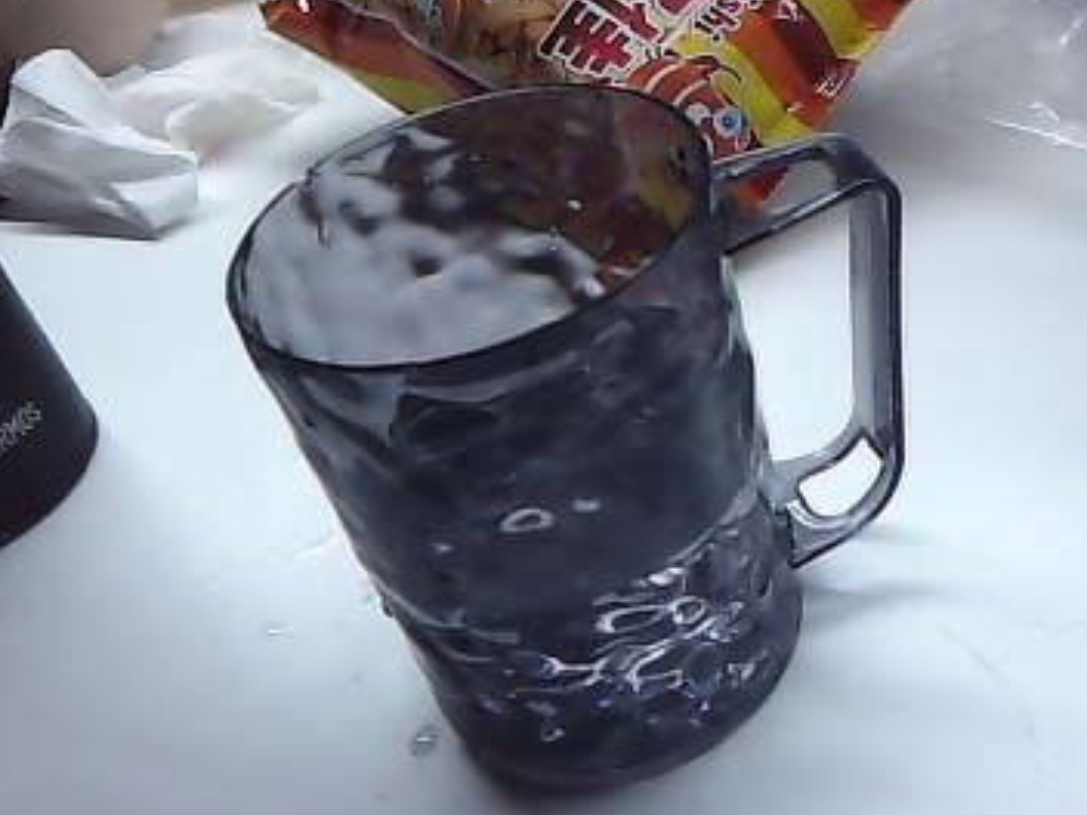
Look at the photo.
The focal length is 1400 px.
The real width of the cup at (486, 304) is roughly 9.9 centimeters.
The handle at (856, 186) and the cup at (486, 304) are 7.9 centimeters apart.
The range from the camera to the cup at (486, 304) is 26.5 centimeters.
